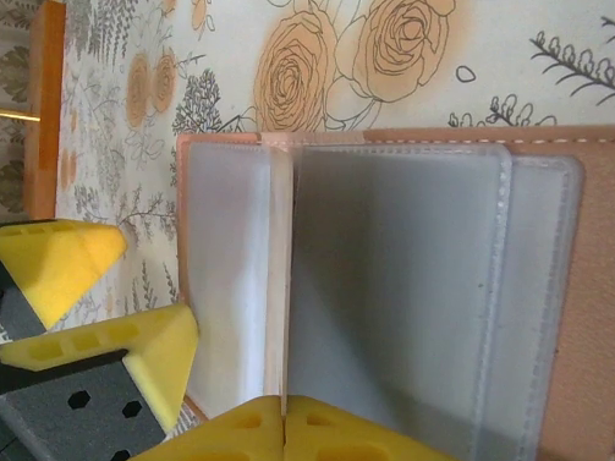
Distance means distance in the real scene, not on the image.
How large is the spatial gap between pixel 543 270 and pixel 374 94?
5.4 cm

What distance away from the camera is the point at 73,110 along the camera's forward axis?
1.284 feet

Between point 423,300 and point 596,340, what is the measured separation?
30mm

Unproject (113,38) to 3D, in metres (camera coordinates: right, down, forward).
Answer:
(-0.123, -0.122, 0.296)

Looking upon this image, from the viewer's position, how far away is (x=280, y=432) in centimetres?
7.5

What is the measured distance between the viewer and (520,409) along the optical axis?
0.263 ft

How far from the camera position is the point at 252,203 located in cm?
14.1

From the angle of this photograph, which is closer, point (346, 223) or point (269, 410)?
point (269, 410)

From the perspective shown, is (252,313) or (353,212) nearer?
(353,212)

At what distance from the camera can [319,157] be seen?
0.399ft

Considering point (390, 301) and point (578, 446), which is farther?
point (390, 301)

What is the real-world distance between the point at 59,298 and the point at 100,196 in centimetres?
9.6

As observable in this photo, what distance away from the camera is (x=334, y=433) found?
74mm

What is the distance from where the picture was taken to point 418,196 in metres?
0.10

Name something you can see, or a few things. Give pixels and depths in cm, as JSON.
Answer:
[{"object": "card holder", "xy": [421, 264], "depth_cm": 9.5}]

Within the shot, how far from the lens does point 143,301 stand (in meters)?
0.24

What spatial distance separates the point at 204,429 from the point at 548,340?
0.06 metres

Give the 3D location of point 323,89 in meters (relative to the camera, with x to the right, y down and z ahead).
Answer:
(0.004, -0.036, 0.125)
